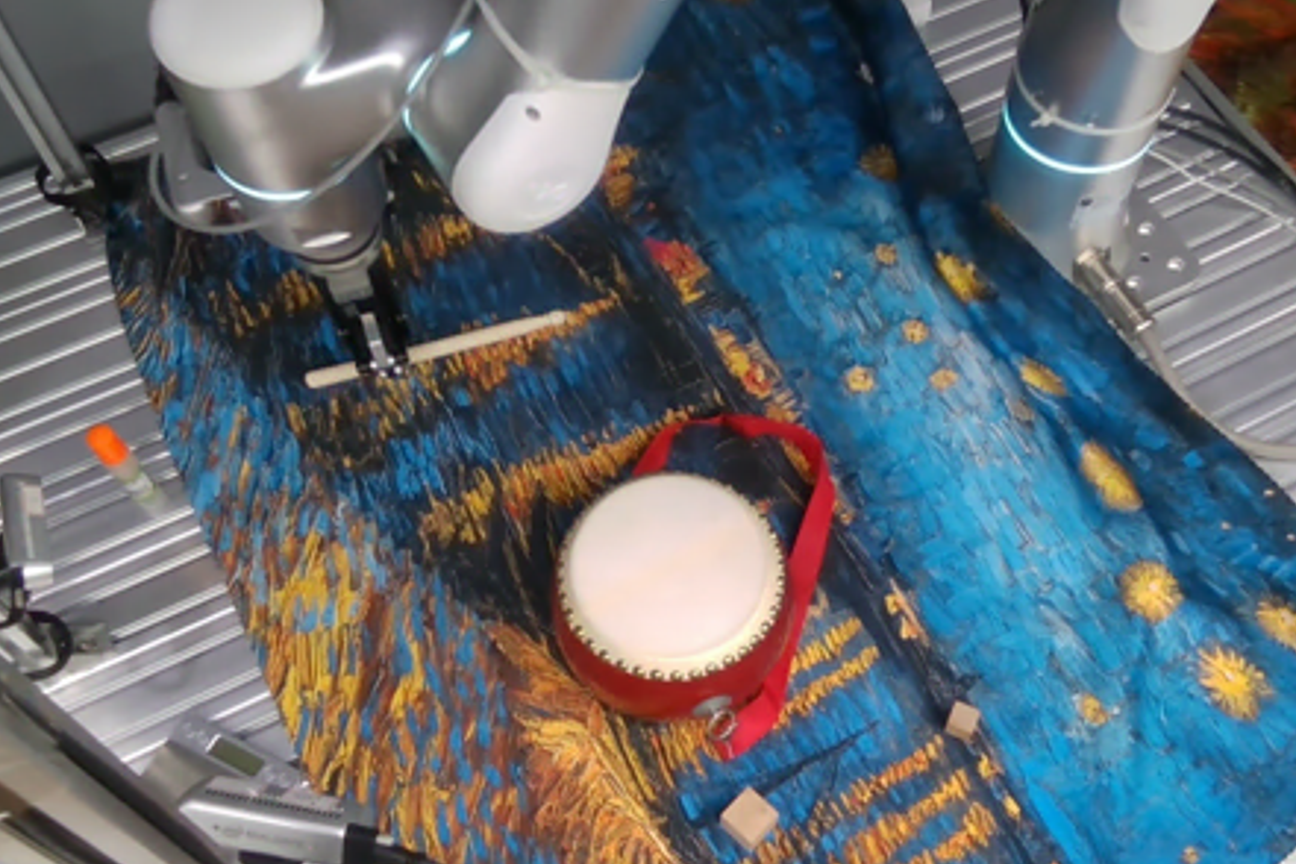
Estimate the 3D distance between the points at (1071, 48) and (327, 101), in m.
0.534
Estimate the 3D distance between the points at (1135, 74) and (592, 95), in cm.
45.1
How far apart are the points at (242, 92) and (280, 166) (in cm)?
7.1
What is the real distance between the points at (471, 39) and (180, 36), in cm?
15.3
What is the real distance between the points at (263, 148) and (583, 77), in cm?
21.1
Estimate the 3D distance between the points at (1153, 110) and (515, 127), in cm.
53.5
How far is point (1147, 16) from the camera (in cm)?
93.3
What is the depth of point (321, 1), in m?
0.757
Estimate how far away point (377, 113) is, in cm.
80.6
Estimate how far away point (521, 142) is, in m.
0.758
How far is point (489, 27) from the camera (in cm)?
74.7
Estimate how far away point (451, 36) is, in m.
0.778
